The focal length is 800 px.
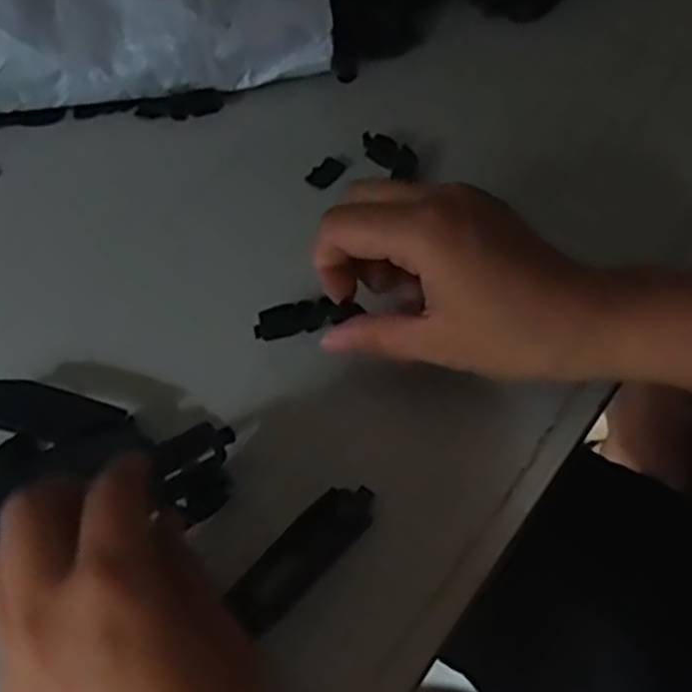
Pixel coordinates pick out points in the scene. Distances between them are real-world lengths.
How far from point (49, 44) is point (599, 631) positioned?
0.44 m

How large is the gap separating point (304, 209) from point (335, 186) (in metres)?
0.02

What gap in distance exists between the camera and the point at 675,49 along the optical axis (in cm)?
46.9

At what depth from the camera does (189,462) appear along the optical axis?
1.079 feet

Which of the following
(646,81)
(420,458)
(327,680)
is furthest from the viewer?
(646,81)

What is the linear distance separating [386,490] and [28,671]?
14.9cm

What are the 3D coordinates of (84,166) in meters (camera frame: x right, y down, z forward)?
(-0.146, -0.101, 0.448)

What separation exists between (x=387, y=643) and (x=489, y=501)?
0.228ft

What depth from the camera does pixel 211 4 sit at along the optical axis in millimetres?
436

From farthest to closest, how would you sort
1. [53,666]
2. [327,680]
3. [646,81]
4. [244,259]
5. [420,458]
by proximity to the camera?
[646,81] > [244,259] > [420,458] > [327,680] > [53,666]

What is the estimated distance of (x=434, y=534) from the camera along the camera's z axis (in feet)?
1.03

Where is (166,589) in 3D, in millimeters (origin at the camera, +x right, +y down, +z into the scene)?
(-52, 70, 230)

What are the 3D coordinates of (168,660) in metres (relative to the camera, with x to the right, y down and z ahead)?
(-0.048, 0.085, 0.217)

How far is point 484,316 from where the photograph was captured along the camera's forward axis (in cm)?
29.2

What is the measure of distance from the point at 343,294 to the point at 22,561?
15.6 centimetres

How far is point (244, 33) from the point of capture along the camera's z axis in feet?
1.45

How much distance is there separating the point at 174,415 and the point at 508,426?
143 mm

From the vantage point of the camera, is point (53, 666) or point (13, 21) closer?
point (53, 666)

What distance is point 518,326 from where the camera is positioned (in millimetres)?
291

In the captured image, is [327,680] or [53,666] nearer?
[53,666]

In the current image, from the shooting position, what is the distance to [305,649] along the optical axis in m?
0.28

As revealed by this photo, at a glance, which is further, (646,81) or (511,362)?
(646,81)

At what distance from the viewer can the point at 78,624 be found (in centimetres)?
21.7
